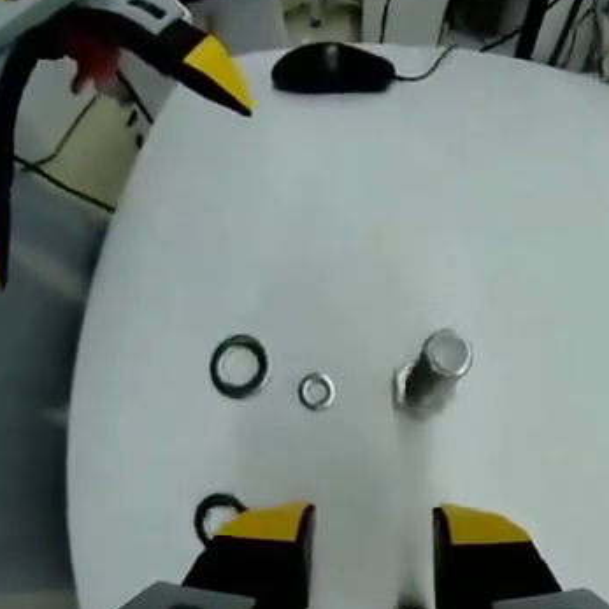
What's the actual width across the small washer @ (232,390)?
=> approximately 3.4 cm
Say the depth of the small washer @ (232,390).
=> approximately 19.1 cm
